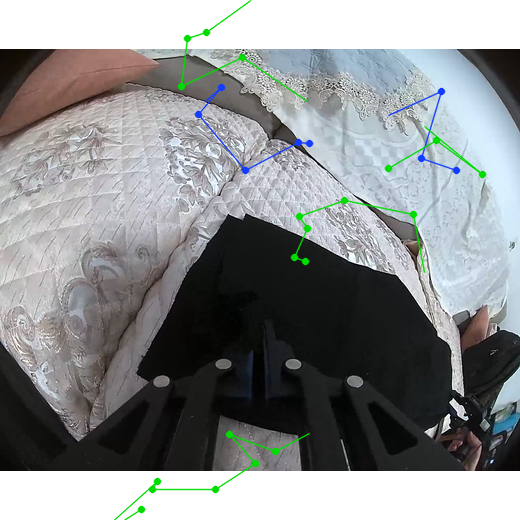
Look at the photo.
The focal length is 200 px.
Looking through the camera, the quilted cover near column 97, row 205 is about 11.3 cm away.
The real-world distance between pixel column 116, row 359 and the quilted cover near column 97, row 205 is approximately 11.6 cm.
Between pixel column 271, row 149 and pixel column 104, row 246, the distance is 37.0 cm.
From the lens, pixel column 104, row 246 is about 10.9 cm away.
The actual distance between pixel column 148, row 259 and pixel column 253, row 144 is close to 32.5 cm.
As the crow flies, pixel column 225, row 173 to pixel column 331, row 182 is 27.1 cm.
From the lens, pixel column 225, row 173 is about 24.9 cm away.
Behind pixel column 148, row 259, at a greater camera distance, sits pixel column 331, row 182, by 26.2 cm.
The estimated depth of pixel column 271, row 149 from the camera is 36.0 cm.
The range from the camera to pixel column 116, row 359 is 9.8 cm.
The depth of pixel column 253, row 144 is 34.1 cm.
